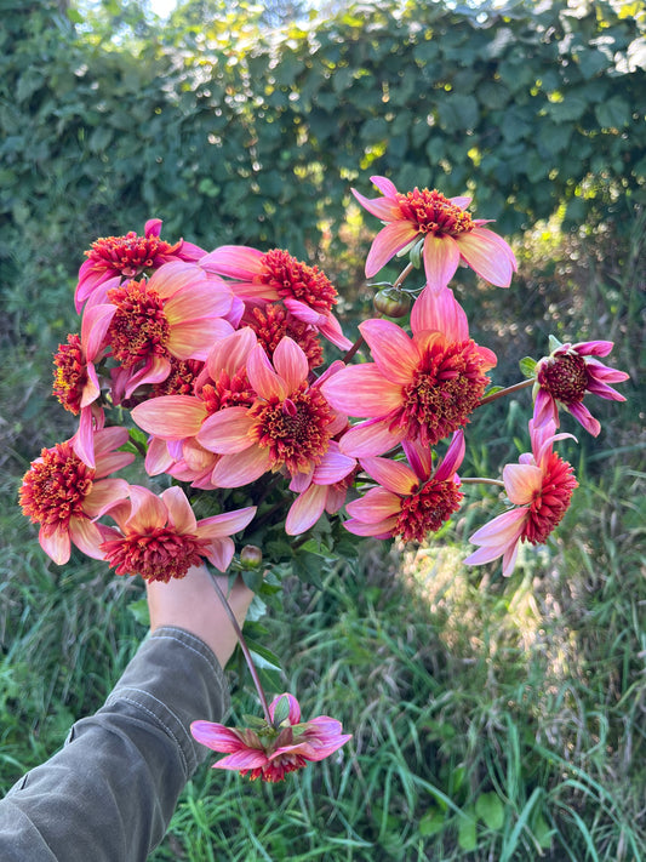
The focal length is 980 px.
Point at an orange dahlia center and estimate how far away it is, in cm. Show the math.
Location: (155, 554)
Opposite edges: (106, 555), (204, 552)
Size in pixels = √((204 − 106)² + (555 − 552)²) = 98 px
Actual size ≈ 6.3 cm
Distance = focal length × actual size / size in pixels = 980 × 6.3 / 98 = 63.0 cm
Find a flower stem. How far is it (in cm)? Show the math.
Location: (244, 649)
Opposite edges: (212, 575), (270, 723)
Size in pixels = √((270 − 212)² + (723 − 575)²) = 159 px
Actual size ≈ 11.1 cm
Distance = focal length × actual size / size in pixels = 980 × 11.1 / 159 = 68.4 cm
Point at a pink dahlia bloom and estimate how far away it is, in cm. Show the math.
Location: (412, 378)
Opposite edges: (341, 449), (467, 324)
Size in pixels = √((467 − 341)² + (449 − 324)²) = 177 px
Actual size ≈ 11.0 cm
Distance = focal length × actual size / size in pixels = 980 × 11.0 / 177 = 60.9 cm
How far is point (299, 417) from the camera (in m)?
0.610
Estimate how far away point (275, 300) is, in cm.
68.0
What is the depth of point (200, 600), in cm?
76.3
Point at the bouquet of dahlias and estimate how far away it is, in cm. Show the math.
Location: (291, 420)
Opposite edges: (24, 483), (611, 347)
Size in pixels = √((611 − 24)² + (483 − 347)²) = 603 px
Actual size ≈ 39.4 cm
Distance = focal length × actual size / size in pixels = 980 × 39.4 / 603 = 64.0 cm
